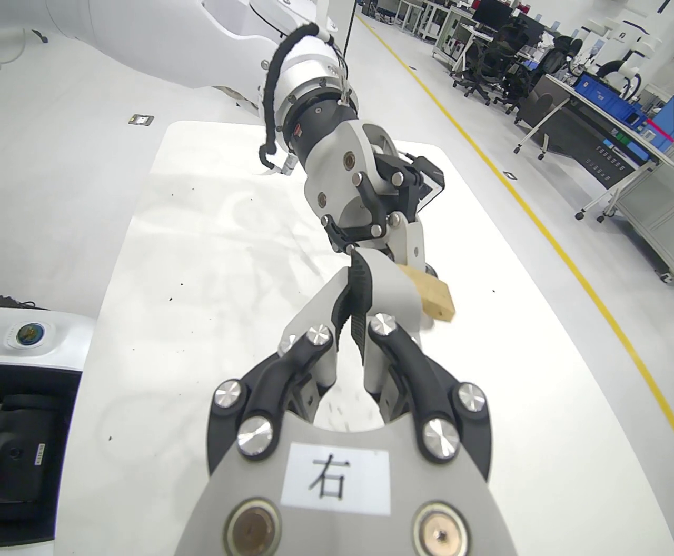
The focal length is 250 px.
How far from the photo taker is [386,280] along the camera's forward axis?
0.325ft

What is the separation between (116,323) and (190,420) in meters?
0.14

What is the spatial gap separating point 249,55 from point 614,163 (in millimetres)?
3073

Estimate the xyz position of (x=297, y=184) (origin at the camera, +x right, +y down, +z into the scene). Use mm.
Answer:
(-79, -145, 441)

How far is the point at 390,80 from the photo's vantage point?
3304mm

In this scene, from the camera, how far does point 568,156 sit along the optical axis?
3.09m

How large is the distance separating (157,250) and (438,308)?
34.4 centimetres

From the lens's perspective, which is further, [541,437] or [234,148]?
[234,148]

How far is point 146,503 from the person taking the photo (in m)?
0.18

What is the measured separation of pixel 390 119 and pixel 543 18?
4.62 meters

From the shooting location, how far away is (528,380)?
30.3 cm

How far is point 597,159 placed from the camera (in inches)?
82.65

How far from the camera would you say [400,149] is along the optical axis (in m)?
0.57

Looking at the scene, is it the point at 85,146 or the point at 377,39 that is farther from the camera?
the point at 377,39

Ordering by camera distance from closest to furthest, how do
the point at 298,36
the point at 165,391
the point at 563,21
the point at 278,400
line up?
1. the point at 278,400
2. the point at 298,36
3. the point at 165,391
4. the point at 563,21

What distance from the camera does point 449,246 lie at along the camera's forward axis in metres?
0.42

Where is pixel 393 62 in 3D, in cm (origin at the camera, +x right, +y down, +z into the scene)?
(79.9, -320.4, 382.6)

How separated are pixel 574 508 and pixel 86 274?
4.978 ft

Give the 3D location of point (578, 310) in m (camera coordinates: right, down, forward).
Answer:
(1.420, 0.271, 1.443)

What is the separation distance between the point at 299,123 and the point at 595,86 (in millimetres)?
3263

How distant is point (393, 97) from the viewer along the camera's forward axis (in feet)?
9.63

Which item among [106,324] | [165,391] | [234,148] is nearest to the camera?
[165,391]

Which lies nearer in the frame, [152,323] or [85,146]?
[152,323]
